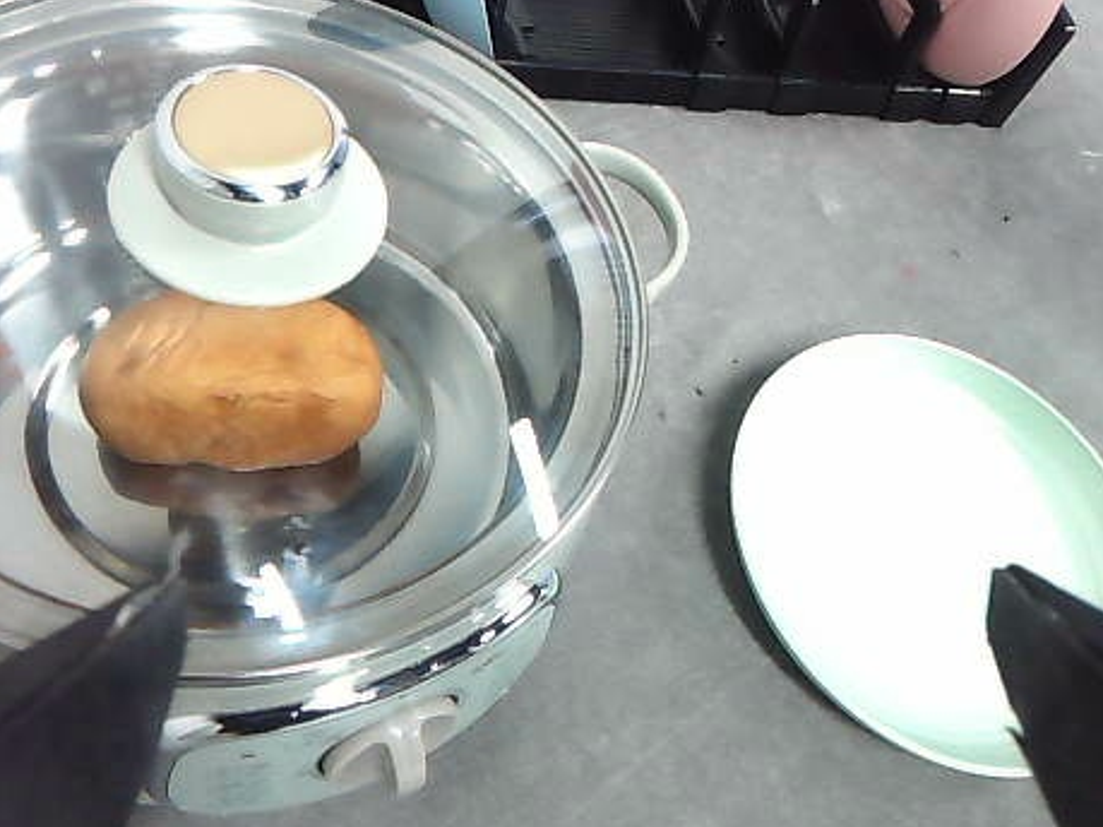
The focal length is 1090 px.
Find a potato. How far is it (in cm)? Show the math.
Position in the image: (191, 381)
Endpoints: (83, 373), (380, 392)
Span in the image = sqrt((380 - 83)^2 + (392 - 373)^2) = 298 px
Actual span ≈ 9.2 cm
Distance = focal length * actual span / span in the image = 1090 * 9.2 / 298 = 33.7 cm
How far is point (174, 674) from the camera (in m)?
0.106
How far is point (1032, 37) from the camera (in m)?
0.579
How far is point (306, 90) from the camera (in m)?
0.287
